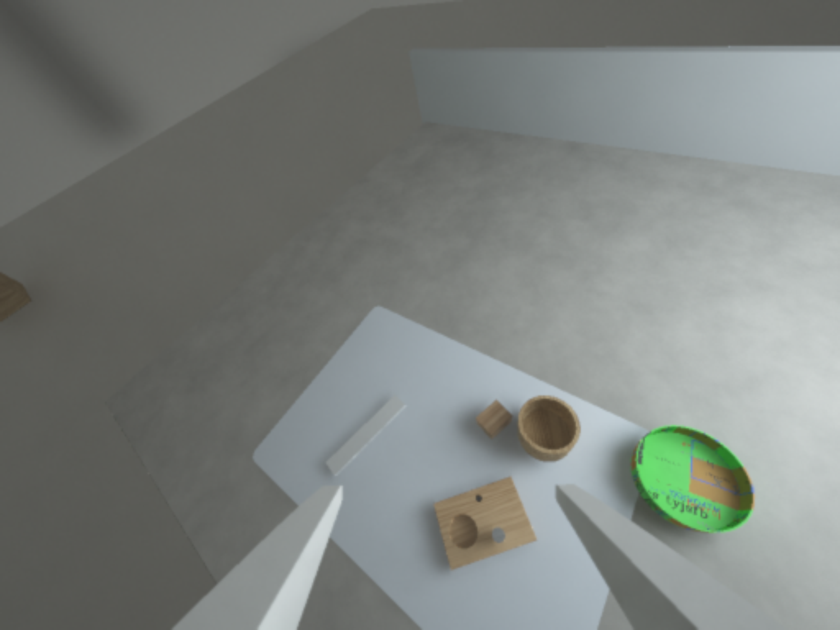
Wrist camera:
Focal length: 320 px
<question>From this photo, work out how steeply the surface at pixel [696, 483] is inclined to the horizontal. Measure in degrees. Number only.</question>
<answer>0</answer>
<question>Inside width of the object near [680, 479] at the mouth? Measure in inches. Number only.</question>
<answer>3.6</answer>
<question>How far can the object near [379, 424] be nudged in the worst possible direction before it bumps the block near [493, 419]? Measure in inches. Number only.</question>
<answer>3.8</answer>
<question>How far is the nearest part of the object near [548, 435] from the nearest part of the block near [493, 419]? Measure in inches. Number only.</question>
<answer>0.3</answer>
